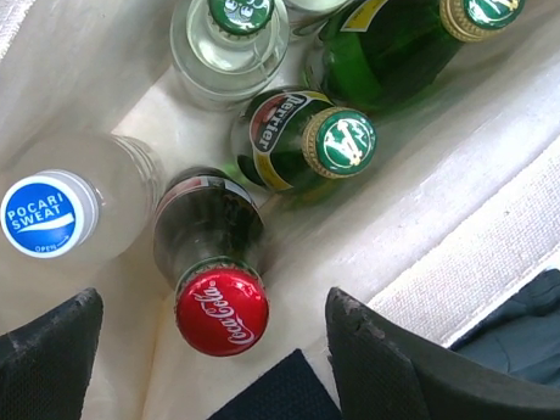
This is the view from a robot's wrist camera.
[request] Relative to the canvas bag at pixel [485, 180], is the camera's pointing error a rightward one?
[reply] no
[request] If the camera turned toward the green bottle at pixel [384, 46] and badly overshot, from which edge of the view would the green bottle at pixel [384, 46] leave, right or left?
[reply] left
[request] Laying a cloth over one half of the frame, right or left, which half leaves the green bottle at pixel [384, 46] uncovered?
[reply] left
